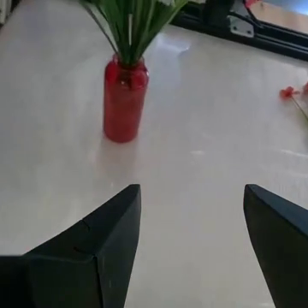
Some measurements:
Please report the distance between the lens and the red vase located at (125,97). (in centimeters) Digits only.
33
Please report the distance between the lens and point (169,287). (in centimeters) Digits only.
32
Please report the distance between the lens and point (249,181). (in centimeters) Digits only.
41
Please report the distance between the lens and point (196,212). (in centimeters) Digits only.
37
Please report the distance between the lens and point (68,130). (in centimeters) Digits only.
40
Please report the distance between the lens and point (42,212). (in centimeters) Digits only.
34
